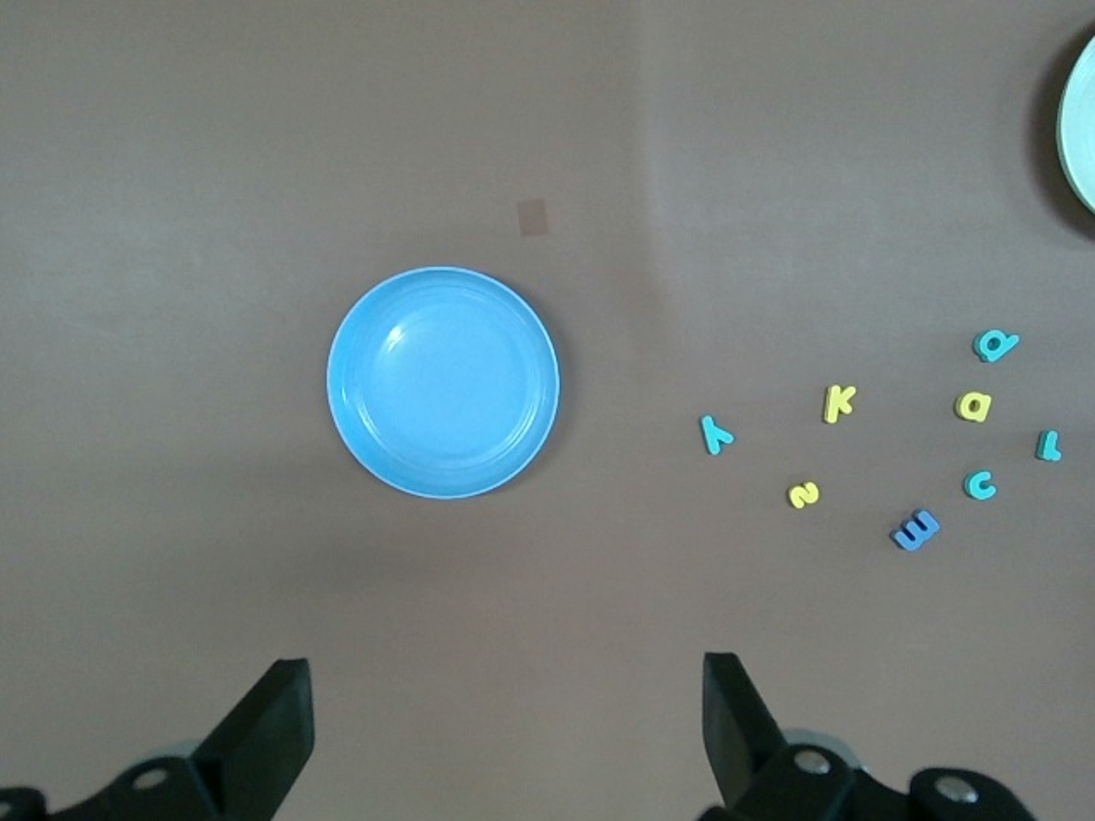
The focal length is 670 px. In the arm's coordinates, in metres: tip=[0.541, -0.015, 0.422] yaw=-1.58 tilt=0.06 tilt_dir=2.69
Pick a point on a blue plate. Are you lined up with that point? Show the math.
Blue plate: pixel (442, 368)
Going straight down, the gripper lands at: (553, 424)
Gap right in the picture ≈ -0.096 m
Gap up in the picture ≈ 0.047 m
Picture right, in the arm's axes = (cos(yaw), sin(yaw)) = (cos(-1.58), sin(-1.58)) = (-0.009, -1.000)
Picture up, in the arm's axes = (-sin(yaw), cos(yaw)) = (1.000, -0.009)
Move = gap right × picture right + gap up × picture up = -0.096 × (-0.009, -1.000) + 0.047 × (1.000, -0.009) = (0.048, 0.096) m
New position = tip + move = (0.541, -0.015) + (0.048, 0.096) = (0.589, 0.081) m
Distance to move = √(0.048² + 0.096²) = 0.107 m
Lined up (within 0.02 m)? 0.107 ≥ 0.02, so no
